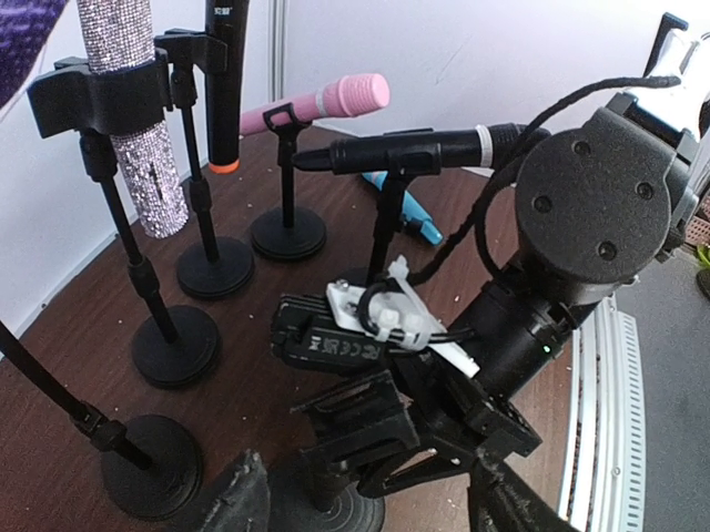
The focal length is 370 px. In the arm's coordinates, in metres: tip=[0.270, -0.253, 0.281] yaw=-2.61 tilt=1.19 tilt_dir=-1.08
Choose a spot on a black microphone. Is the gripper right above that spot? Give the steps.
Black microphone: at (225, 24)
Spot straight below the gripper: below the picture
Error right in the picture ≈ -0.119 m
Error up in the picture ≈ 0.283 m
Picture right, in the arm's axes = (cos(yaw), sin(yaw)) = (cos(-2.61), sin(-2.61)) = (-0.862, -0.507)
Picture up, in the arm's axes = (-sin(yaw), cos(yaw)) = (0.507, -0.862)
Move = error right · picture right + error up · picture up = -0.119 · (-0.862, -0.507) + 0.283 · (0.507, -0.862) = (0.246, -0.184) m
Goal = tip + move = (0.270, -0.253) + (0.246, -0.184) = (0.516, -0.437) m
Distance to move = √(0.246² + (-0.184)²) = 0.307 m
Lined up (within 0.02 m)? 0.307 ≥ 0.02, so no
